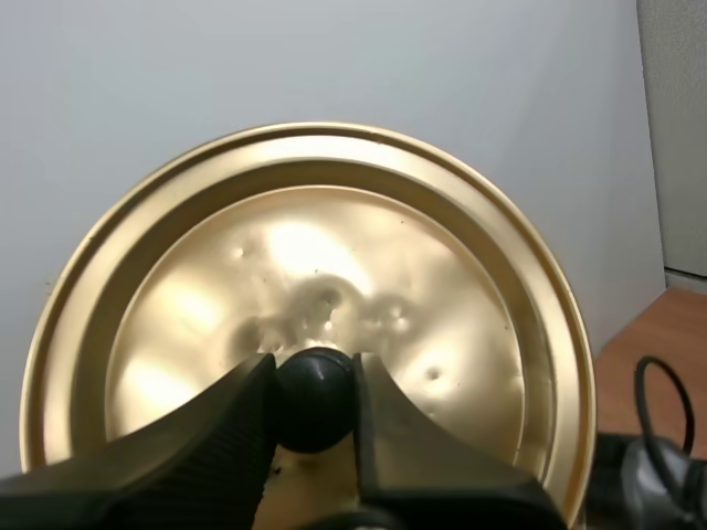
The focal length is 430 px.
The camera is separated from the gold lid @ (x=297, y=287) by 14.2 centimetres.
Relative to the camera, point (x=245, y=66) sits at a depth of 36.4 centimetres.
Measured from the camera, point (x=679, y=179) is 66.9 centimetres away.
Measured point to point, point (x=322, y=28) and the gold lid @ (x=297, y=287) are 33.0 centimetres apart.
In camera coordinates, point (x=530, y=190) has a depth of 57.3 centimetres.
